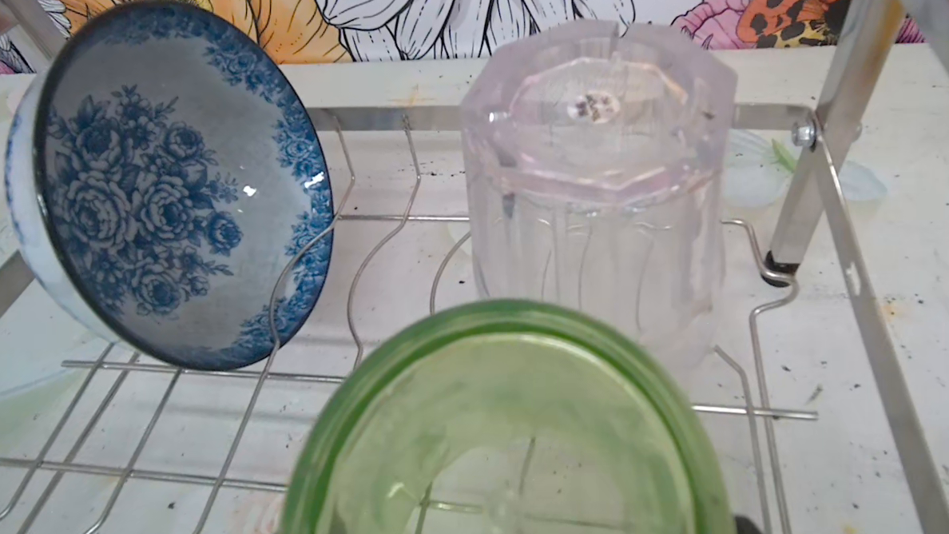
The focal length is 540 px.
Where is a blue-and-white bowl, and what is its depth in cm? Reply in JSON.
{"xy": [168, 178], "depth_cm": 22.0}
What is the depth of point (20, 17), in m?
0.205
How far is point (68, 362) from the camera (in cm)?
27.0
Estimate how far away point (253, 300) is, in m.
0.224
